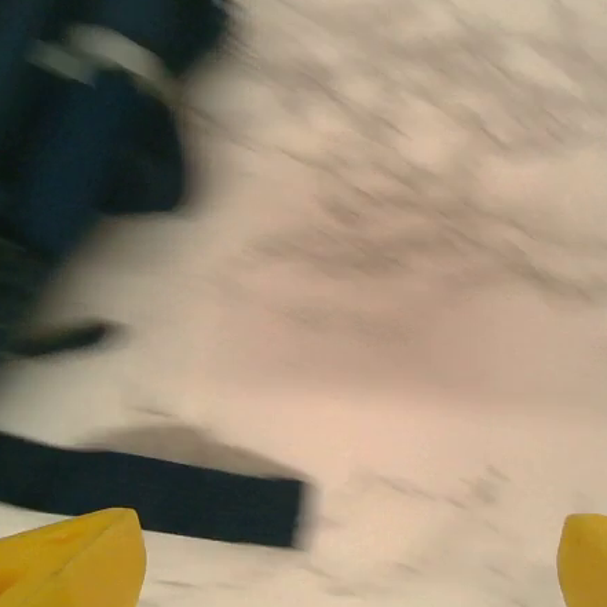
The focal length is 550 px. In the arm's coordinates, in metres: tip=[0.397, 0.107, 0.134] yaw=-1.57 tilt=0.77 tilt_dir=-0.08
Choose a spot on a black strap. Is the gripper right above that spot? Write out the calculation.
Black strap: at (114, 485)
Where the gripper would land: (327, 518)
Error right in the image ≈ -0.079 m
Error up in the image ≈ 0.011 m
Image right, in the arm's axes = (cos(yaw), sin(yaw)) = (cos(-1.57), sin(-1.57)) = (0.001, -1.000)
Image up, in the arm's axes = (-sin(yaw), cos(yaw)) = (1.000, 0.001)
Move = error right × image right + error up × image up = -0.079 × (0.001, -1.000) + 0.011 × (1.000, 0.001) = (0.011, 0.079) m
New position = tip + move = (0.397, 0.107) + (0.011, 0.079) = (0.408, 0.186) m
Length of the move = √(0.011² + 0.079²) = 0.080 m
Lined up (within 0.02 m)? 0.080 ≥ 0.02, so no
